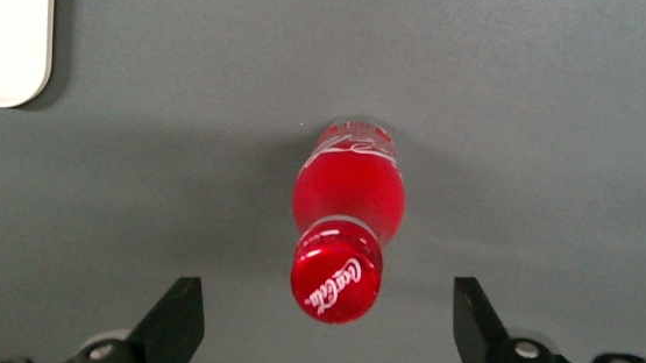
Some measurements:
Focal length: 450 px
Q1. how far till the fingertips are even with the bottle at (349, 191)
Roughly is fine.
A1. 2 cm

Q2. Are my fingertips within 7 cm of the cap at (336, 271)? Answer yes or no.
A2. yes

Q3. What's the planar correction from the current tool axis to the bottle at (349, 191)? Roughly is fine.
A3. 1 cm right, then 3 cm up

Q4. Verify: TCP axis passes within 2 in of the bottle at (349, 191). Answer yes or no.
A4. yes

